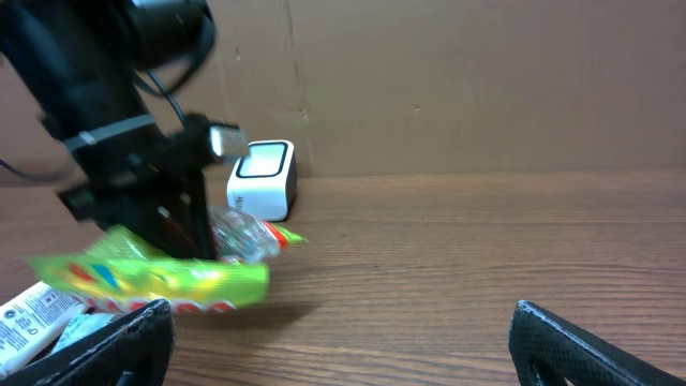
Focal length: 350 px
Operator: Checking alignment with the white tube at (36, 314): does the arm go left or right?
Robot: Confirmed: left.
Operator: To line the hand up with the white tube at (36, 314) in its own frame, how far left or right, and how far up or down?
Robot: It's 28.9 cm left and 17.1 cm down in the gripper's frame.
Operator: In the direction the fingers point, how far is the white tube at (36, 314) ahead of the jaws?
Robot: Around 17.5 cm to go.
